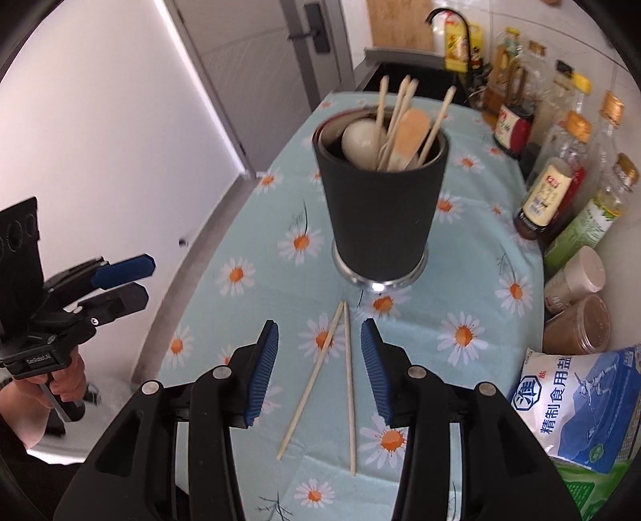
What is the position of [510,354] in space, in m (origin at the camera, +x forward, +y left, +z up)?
(0.198, -0.216, -0.099)

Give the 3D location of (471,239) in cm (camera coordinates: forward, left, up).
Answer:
(27.7, -20.2, 3.5)

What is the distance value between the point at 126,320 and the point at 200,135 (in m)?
1.236

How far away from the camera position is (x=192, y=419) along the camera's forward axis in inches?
2.12

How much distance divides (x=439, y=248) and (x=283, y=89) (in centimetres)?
124.5

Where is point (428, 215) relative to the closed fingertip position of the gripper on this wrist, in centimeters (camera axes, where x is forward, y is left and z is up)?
(5.6, -9.0, 7.8)

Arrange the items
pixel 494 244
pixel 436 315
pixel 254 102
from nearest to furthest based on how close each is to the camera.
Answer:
pixel 436 315 → pixel 494 244 → pixel 254 102

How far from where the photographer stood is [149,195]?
1.110 meters

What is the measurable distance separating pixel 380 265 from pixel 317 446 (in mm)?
197

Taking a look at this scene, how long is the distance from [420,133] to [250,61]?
4.392 feet

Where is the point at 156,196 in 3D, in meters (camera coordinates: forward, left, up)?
(1.153, 0.932, 0.403)

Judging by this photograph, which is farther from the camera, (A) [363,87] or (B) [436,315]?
(A) [363,87]

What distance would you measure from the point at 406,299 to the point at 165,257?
4.933ft

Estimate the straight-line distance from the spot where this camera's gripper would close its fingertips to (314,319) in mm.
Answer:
143

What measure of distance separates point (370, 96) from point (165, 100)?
3.933ft

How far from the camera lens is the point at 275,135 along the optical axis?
1370 mm

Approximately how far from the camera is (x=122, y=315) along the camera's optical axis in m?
0.113

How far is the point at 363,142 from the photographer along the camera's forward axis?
0.193 metres

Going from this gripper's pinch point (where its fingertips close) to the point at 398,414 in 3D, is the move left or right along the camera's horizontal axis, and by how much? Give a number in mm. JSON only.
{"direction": "right", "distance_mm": 24}

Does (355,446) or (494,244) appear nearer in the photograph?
(355,446)

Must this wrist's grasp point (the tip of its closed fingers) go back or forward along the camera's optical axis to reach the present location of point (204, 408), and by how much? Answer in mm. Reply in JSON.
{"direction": "back", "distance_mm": 71}

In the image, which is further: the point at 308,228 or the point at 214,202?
the point at 214,202

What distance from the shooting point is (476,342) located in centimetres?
21.8

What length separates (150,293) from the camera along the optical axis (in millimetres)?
1267

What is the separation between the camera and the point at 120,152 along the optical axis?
84.4 cm

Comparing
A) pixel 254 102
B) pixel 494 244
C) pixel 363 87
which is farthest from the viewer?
pixel 254 102

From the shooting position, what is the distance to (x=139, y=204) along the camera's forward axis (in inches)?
41.90
